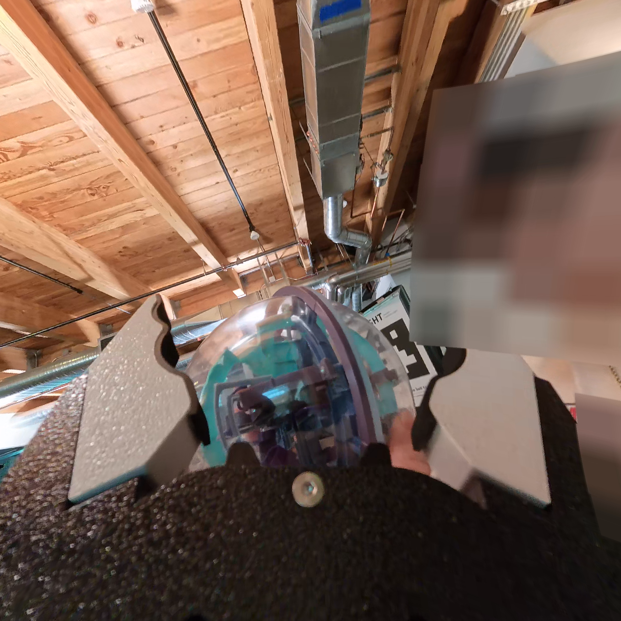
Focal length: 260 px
If you stretched a string from the maze ball at (299, 379) straight to the surface at (60, 311), how long would it be? Use m. Leave out the unit.
Answer:
5.19
I'd like the distance from the camera to the maze ball at (299, 379). Use m. Leave out the unit.
Answer:
0.13
I'd like the distance from the camera to the surface at (174, 109). Use m. Leave out the unit.
Answer:
2.06
Is the distance from the camera to the surface at (113, 356) greater than the distance to the surface at (17, 182)?
Answer:
No.
Depth-wise, the surface at (107, 234) or the surface at (513, 363): which comes first?
Answer:
surface at (513, 363)
Which is farther out, the surface at (60, 311) or the surface at (129, 252)?
Answer:
surface at (60, 311)
